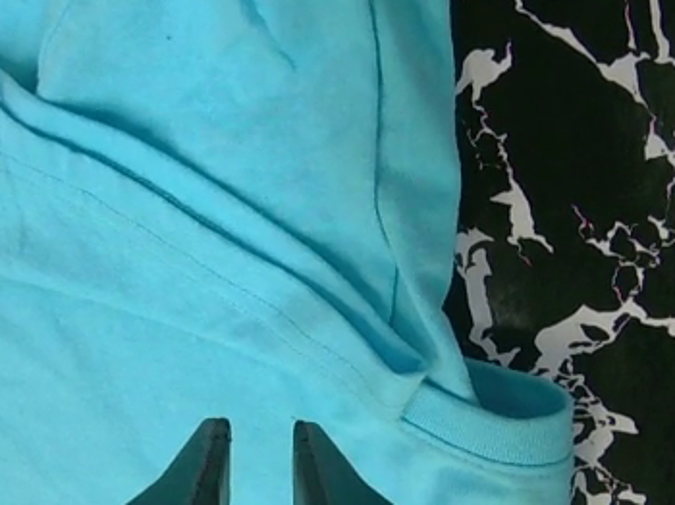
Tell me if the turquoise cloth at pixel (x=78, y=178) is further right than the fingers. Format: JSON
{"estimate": false}
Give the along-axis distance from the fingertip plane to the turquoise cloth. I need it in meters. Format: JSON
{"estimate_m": 0.101}
